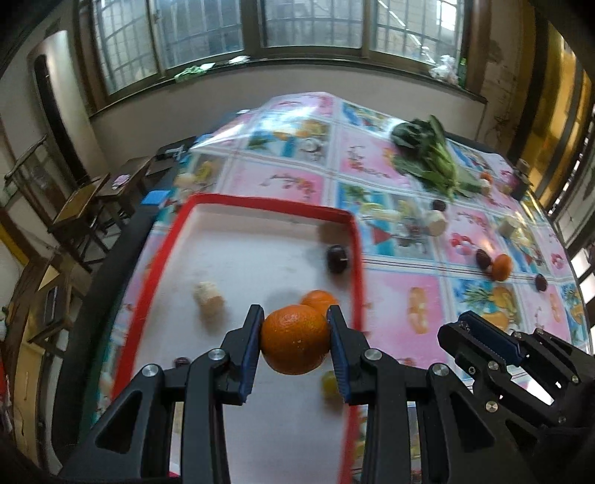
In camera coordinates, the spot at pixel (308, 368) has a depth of 9.4 centimeters.
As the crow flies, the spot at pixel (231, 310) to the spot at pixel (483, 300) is 28.2 centimeters.
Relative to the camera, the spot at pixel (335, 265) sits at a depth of 21.7 centimeters.
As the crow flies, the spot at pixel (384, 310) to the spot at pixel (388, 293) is 2.0 centimeters.
